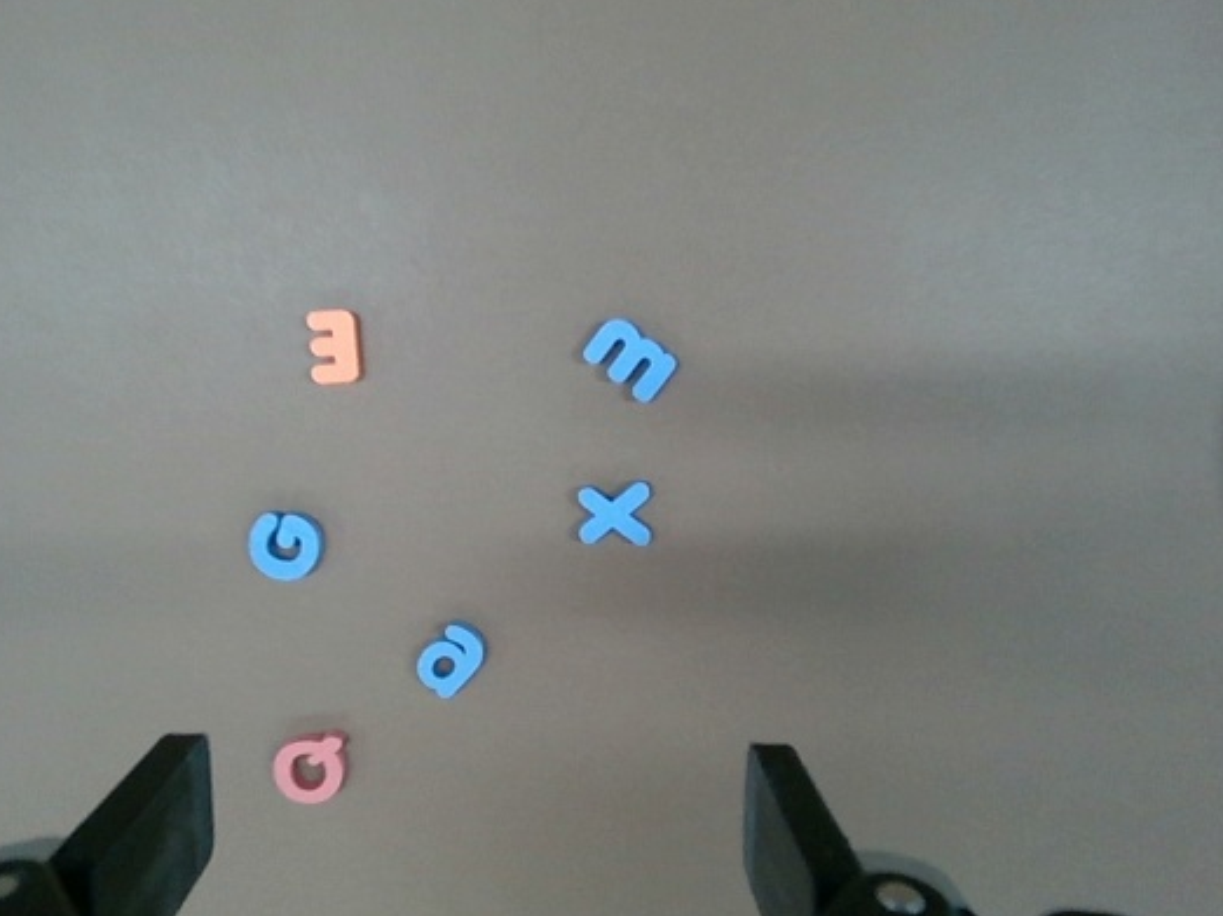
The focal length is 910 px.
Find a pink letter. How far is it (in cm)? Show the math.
Location: (315, 764)
Edge pixels: (275, 773), (347, 766)
Apparent span = √((347 − 275)² + (773 − 766)²) = 72 px
Real span ≈ 3.5 cm
Distance = focal length × real span / apparent span = 910 × 3.5 / 72 = 44.2 cm
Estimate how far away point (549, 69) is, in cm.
39.4
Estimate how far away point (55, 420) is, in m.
0.415
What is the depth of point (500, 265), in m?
0.405
